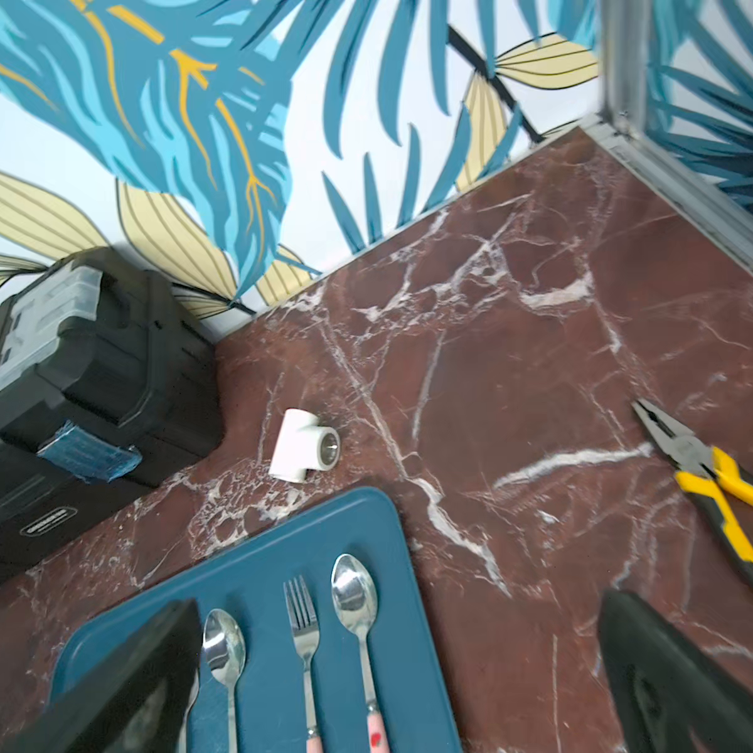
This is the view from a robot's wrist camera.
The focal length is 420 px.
[request] Test item: indicate whether the pink spoon seen at (354, 597) is located left or right of the gripper.
[reply] Left
[request] What is the remaining forward travel for the fingers to reach the pink spoon seen at (354, 597)?
[reply] 15.4 cm
